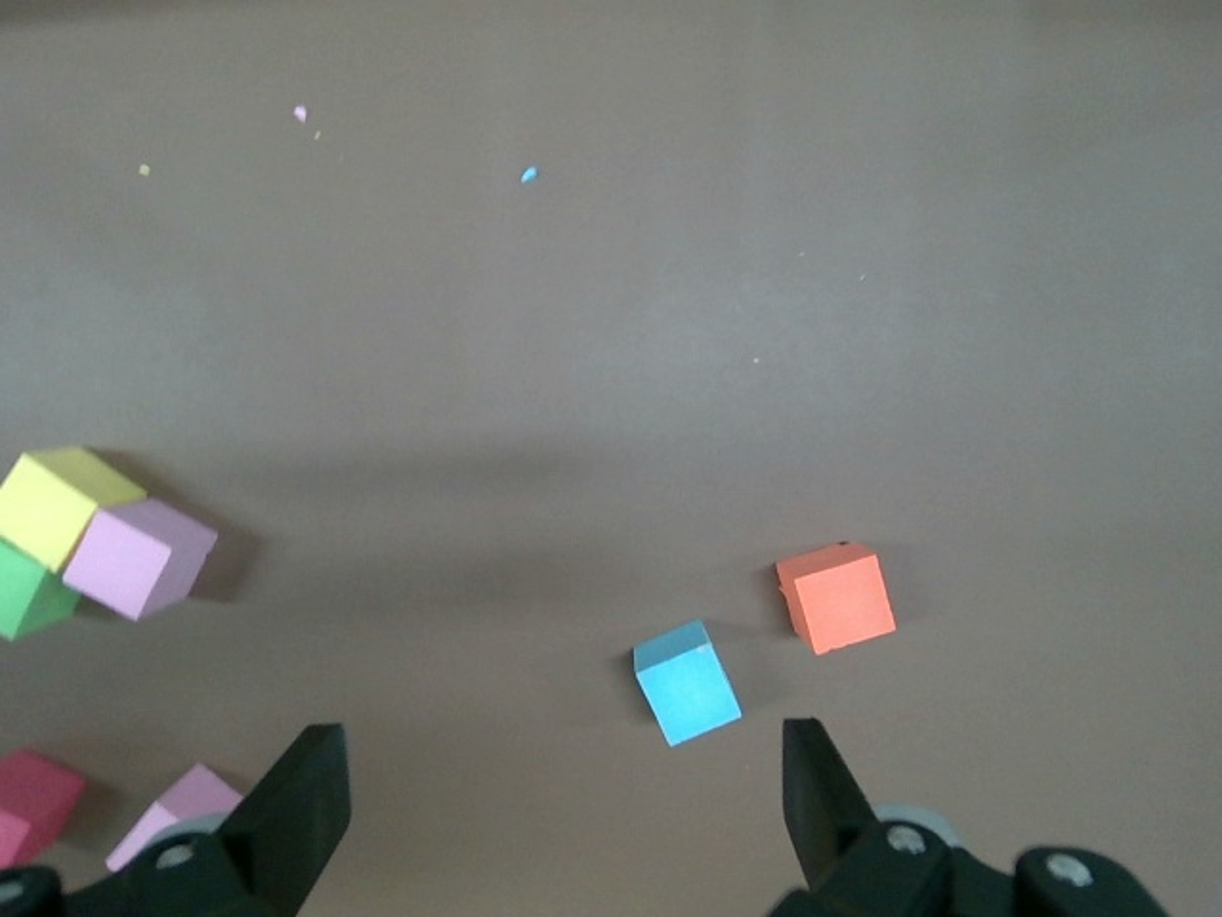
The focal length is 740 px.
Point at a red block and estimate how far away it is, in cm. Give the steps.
Position in the image: (833, 587)
Endpoints: (788, 612), (883, 581)
Apparent size = √((883 − 788)² + (612 − 581)²) = 100 px
Actual size ≈ 7.2 cm
Depth = focal length × actual size / apparent size = 740 × 7.2 / 100 = 53.3 cm
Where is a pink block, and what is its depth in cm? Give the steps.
Position in the image: (138, 562)
Endpoints: (86, 529), (191, 584)
Apparent size = √((191 − 86)² + (584 − 529)²) = 119 px
Actual size ≈ 8.2 cm
Depth = focal length × actual size / apparent size = 740 × 8.2 / 119 = 51.0 cm
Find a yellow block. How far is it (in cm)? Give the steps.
Position in the image: (52, 491)
Endpoints: (28, 553), (97, 457)
Apparent size = √((97 − 28)² + (553 − 457)²) = 118 px
Actual size ≈ 8.3 cm
Depth = focal length × actual size / apparent size = 740 × 8.3 / 118 = 52.1 cm
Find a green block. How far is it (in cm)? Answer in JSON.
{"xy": [35, 600], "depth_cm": 53.1}
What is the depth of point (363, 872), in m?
0.607
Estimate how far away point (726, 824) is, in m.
0.608
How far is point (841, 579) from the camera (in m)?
0.527
